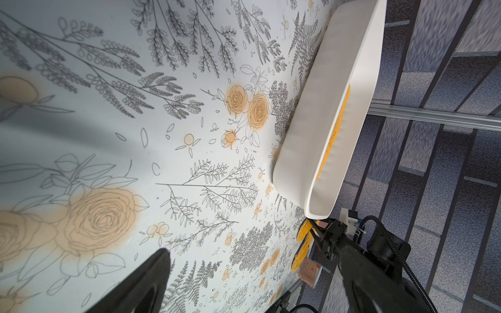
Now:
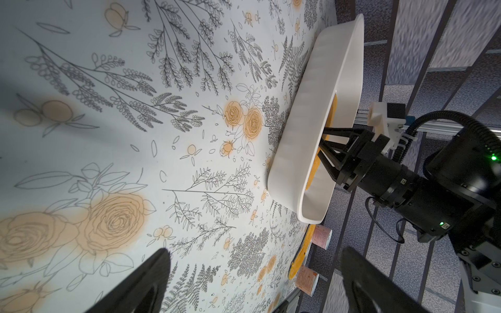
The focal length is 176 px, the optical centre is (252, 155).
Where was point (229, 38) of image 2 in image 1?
[232, 9]
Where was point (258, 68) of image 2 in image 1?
[265, 48]
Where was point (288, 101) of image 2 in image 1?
[298, 87]
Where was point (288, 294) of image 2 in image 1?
[291, 284]
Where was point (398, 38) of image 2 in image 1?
[423, 17]
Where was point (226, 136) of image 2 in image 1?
[228, 124]
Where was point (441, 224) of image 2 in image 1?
moved
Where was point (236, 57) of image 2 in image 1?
[241, 33]
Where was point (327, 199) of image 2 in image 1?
[335, 193]
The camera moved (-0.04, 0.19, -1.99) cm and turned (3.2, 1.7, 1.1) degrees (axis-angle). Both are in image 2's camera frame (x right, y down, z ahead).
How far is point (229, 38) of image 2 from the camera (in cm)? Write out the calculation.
Same point in image 1: (232, 9)
Lens distortion: small, but non-square pixels can throw off triangulation
Estimated depth ~ 17.8 cm
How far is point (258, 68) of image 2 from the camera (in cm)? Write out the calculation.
Same point in image 1: (265, 48)
Lens distortion: small, but non-square pixels can throw off triangulation
Estimated depth ~ 22.4 cm
